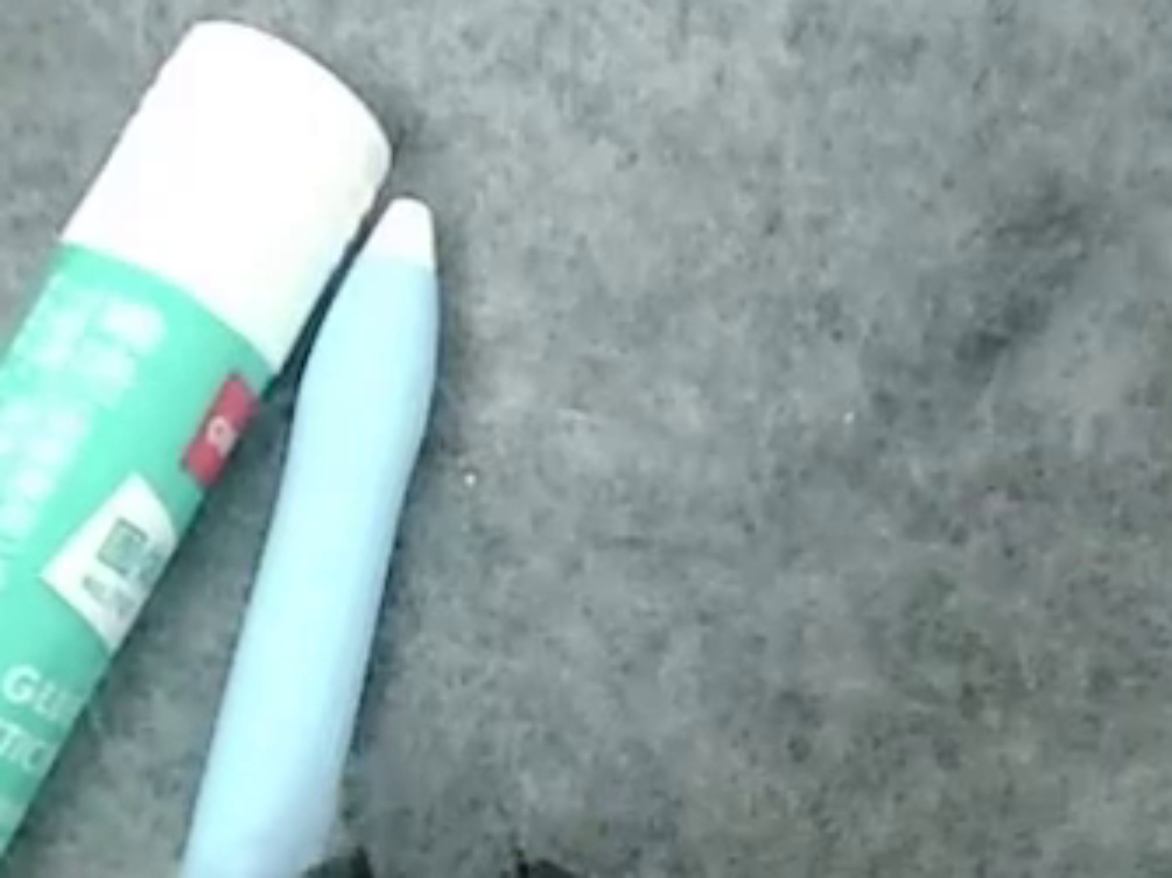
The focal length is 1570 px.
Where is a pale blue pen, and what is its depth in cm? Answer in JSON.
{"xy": [260, 827], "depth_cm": 12.9}
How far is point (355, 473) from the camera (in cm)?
13.2
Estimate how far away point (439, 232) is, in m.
0.143
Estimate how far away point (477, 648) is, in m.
0.140
